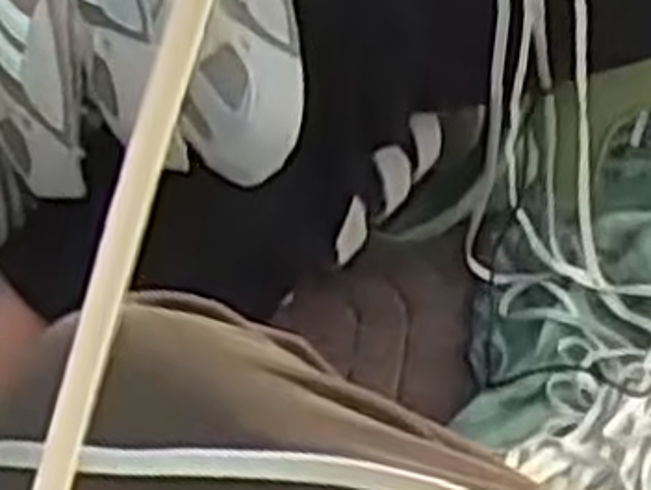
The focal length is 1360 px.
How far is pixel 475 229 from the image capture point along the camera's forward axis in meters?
1.104

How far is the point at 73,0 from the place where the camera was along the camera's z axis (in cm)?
82.4

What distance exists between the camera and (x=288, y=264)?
1.083 metres

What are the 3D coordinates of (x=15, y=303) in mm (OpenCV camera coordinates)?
(-216, 41, 940)

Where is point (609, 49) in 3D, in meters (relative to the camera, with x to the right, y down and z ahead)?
(0.206, -0.142, 0.990)

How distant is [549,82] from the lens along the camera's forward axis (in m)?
0.979

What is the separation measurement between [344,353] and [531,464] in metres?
0.257

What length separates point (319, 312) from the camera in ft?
3.636

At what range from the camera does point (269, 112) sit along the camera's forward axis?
2.731 feet

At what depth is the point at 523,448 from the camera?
906 mm

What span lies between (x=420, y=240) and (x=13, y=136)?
14.46 inches

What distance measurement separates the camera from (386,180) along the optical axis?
3.421 ft

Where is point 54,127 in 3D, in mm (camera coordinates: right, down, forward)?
(-169, -73, 840)

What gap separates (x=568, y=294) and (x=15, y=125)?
45.3cm

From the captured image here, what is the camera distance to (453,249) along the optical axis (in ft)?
3.597
